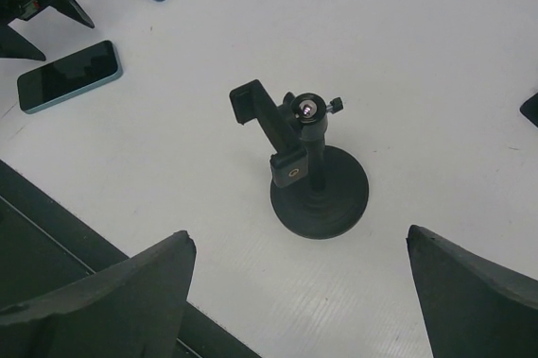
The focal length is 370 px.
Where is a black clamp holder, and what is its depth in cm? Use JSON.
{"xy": [320, 189], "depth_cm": 40.2}
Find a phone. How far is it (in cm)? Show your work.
Pixel: (44, 87)
Opposite edges: (19, 97), (117, 57)
Size in the image = √((117 − 19)² + (97 − 57)²) = 106 px
Physical size ≈ 14.7 cm
Depth = focal length × physical size ÷ size in the image = 370 × 14.7 ÷ 106 = 51.3 cm
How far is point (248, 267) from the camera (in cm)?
40.2
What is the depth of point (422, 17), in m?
0.506
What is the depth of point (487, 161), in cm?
42.3
